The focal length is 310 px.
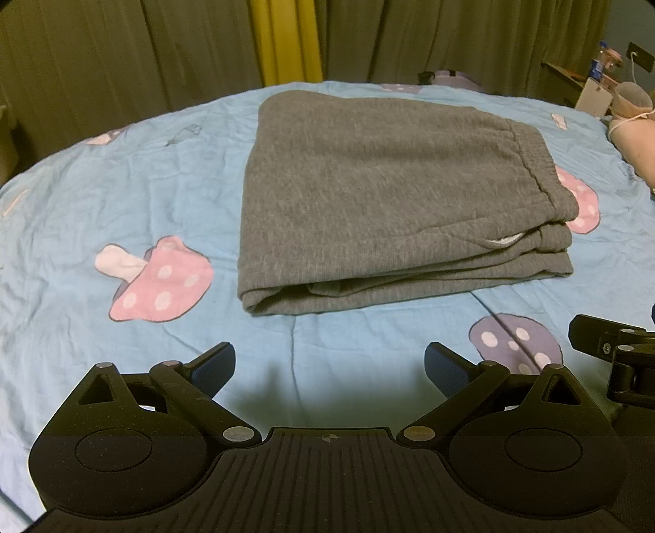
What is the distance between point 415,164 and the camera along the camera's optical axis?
28.2 cm

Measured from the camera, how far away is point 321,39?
2.974 ft

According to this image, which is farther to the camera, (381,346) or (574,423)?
(381,346)

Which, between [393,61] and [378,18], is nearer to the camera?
[378,18]

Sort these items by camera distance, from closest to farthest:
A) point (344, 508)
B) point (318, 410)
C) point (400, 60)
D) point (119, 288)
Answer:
point (344, 508) → point (318, 410) → point (119, 288) → point (400, 60)

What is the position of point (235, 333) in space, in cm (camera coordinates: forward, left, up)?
(24.7, 8.0, -4.9)

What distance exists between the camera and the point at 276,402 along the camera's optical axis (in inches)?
8.48

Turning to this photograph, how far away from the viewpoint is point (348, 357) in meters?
0.237

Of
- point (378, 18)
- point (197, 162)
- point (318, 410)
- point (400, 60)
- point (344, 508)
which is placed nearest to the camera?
point (344, 508)

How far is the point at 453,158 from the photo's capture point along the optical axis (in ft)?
0.916

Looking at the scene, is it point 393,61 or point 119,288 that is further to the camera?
point 393,61

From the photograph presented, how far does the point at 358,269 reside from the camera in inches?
8.72

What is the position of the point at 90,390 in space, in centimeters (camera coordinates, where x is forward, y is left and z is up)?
(6.5, 7.1, -3.4)

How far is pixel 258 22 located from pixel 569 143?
1.047 metres

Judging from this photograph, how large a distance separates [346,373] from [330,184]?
0.539ft

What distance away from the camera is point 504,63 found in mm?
960

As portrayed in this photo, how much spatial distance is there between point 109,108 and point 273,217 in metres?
1.355

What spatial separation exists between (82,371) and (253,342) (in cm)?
18.4

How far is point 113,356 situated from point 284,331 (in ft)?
0.552

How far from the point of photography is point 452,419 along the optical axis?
6.2cm

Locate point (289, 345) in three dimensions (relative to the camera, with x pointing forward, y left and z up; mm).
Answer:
(242, 34, -57)

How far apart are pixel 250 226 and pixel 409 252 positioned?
13.3cm

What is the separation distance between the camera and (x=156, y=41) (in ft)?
2.564
